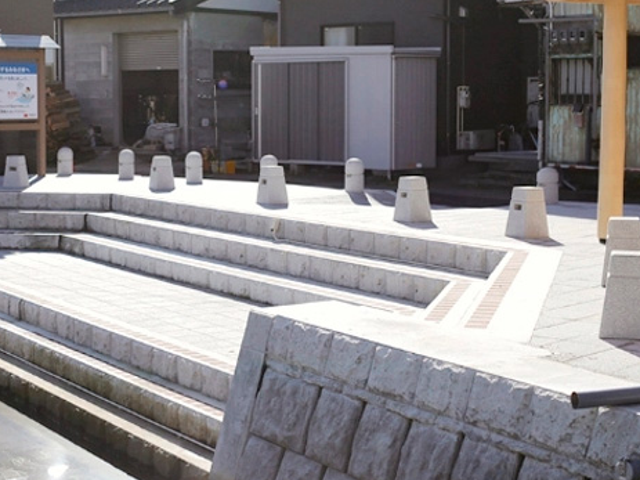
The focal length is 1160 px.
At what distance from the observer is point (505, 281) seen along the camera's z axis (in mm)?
10188

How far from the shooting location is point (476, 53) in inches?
960

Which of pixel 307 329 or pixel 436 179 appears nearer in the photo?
pixel 307 329

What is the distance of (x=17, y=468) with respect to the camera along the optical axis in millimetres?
9647

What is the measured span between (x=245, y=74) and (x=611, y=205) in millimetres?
18001

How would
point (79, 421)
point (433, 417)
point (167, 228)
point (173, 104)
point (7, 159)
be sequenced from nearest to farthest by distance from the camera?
point (433, 417) < point (79, 421) < point (167, 228) < point (7, 159) < point (173, 104)

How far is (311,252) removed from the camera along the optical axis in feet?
42.2

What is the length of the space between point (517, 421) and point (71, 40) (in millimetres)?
25624

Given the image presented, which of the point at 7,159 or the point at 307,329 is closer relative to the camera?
the point at 307,329

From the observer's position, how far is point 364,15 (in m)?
24.6

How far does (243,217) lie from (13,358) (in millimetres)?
3855

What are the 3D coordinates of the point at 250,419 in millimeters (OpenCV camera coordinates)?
(-462, 1195, 7763)

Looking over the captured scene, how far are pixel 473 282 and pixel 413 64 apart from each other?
12.2 metres

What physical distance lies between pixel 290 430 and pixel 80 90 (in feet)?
77.7

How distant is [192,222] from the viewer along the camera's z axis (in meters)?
15.6

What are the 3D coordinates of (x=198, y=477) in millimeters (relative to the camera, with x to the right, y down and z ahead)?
(-906, 1768, 8652)

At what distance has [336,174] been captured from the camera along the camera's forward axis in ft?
74.7

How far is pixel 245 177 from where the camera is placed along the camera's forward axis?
2327 centimetres

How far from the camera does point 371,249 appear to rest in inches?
507

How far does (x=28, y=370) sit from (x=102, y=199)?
6030 millimetres

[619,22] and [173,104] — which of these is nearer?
[619,22]

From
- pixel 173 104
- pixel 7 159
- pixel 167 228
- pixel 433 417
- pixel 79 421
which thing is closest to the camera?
pixel 433 417

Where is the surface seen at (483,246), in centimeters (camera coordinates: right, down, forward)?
(160, 7, 1170)
